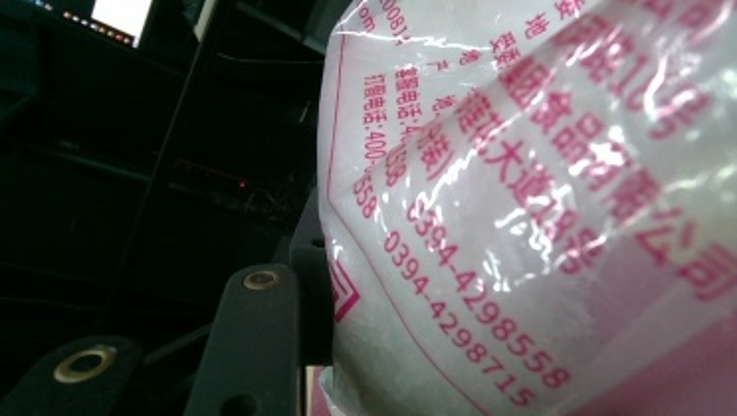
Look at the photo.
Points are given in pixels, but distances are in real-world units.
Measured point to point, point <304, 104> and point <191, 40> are 2.1 feet apart.
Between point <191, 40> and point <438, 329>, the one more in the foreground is point <438, 329>.
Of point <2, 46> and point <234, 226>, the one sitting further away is point <2, 46>.
